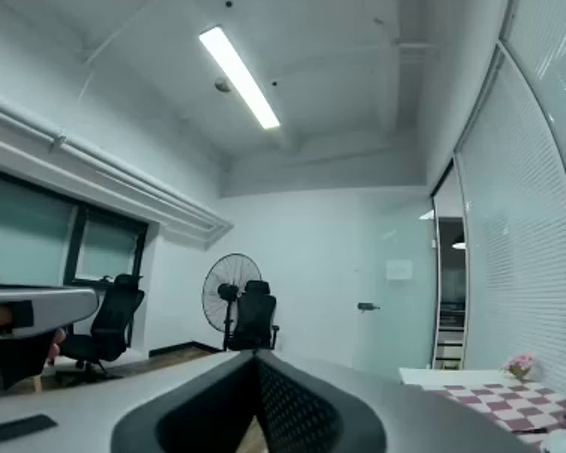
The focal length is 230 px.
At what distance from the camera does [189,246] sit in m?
3.119

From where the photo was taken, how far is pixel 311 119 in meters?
2.976

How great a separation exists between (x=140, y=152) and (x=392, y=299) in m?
3.298

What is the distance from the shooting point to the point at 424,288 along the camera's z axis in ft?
7.296

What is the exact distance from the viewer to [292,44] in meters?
1.921

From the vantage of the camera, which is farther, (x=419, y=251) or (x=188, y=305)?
(x=188, y=305)

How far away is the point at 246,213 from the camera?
3.349m

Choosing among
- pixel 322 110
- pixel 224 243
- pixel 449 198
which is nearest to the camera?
pixel 449 198

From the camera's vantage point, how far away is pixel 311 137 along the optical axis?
3.334 metres

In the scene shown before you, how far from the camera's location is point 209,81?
234.8 centimetres

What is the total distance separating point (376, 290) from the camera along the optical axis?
2.396 m

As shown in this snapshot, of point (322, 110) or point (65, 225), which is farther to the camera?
point (322, 110)

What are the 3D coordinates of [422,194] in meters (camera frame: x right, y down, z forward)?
(1.668, -0.400, 2.529)

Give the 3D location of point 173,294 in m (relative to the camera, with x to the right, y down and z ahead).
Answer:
(-1.469, 0.914, 2.752)

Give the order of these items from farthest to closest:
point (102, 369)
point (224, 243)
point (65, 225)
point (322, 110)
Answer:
point (224, 243) > point (322, 110) > point (65, 225) > point (102, 369)

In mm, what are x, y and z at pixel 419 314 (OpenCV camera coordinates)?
(1478, 909, 2160)

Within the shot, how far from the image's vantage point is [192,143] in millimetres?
3106

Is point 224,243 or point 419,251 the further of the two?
point 224,243

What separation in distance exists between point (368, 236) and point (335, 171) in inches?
39.91

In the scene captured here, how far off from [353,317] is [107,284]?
112.11 inches

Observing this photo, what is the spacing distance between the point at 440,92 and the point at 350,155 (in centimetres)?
145.7

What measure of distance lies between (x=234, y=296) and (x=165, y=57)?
2.655m

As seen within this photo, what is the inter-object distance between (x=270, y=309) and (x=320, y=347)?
75.1 cm
